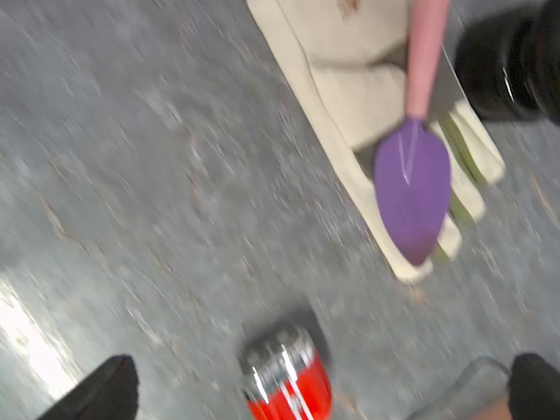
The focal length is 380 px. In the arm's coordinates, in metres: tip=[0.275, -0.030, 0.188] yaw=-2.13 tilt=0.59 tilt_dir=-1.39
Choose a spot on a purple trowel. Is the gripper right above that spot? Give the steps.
Purple trowel: at (413, 157)
Where the gripper would land: (195, 222)
Offset right in the picture ≈ 0.167 m
Offset up in the picture ≈ 0.036 m
Picture right, in the arm's axes = (cos(yaw), sin(yaw)) = (cos(-2.13), sin(-2.13)) = (-0.531, -0.848)
Picture up, in the arm's axes = (-sin(yaw), cos(yaw)) = (0.848, -0.531)
Move = offset right × picture right + offset up × picture up = 0.167 × (-0.531, -0.848) + 0.036 × (0.848, -0.531) = (-0.058, -0.161) m
Target = tip + move = (0.275, -0.030) + (-0.058, -0.161) = (0.217, -0.191) m
Length of the move = √((-0.058)² + (-0.161)²) = 0.171 m
Lined up (within 0.02 m)? 0.171 ≥ 0.02, so no
